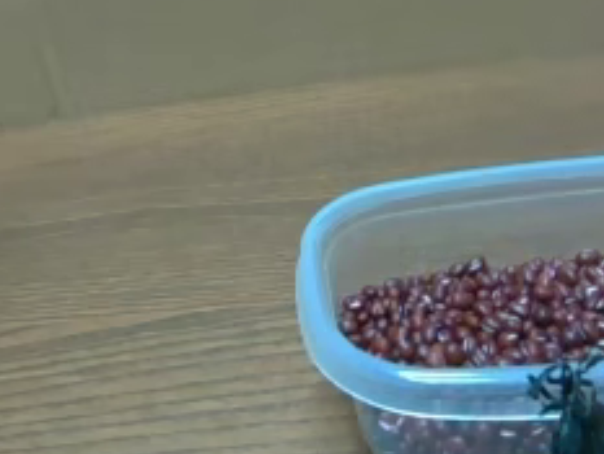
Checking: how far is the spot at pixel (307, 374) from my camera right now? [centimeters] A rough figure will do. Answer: roughly 37 cm
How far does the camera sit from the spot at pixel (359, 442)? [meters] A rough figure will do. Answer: roughly 0.34 m
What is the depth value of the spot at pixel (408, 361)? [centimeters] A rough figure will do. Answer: roughly 31 cm
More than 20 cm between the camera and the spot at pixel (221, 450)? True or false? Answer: true
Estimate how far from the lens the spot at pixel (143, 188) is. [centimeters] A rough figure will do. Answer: roughly 52 cm
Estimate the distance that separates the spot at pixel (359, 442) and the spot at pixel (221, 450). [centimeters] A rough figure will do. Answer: roughly 5 cm
